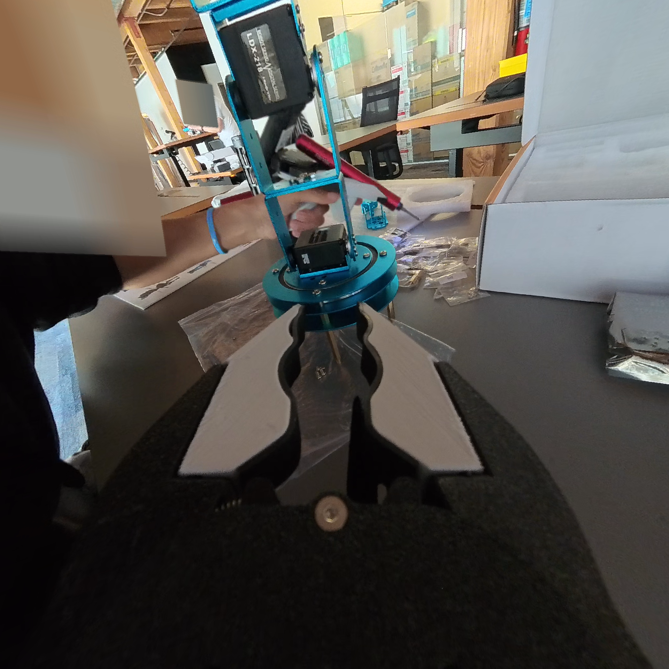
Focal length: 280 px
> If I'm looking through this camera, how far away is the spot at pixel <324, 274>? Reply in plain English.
The camera is separated from the spot at pixel <324, 274> by 232 mm.
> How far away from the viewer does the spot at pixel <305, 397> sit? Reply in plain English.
The distance from the camera to the spot at pixel <305, 397> is 237 mm.
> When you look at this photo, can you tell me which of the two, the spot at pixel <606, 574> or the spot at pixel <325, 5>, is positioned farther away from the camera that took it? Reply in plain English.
Between the spot at pixel <606, 574> and the spot at pixel <325, 5>, the object deeper in the scene is the spot at pixel <325, 5>.
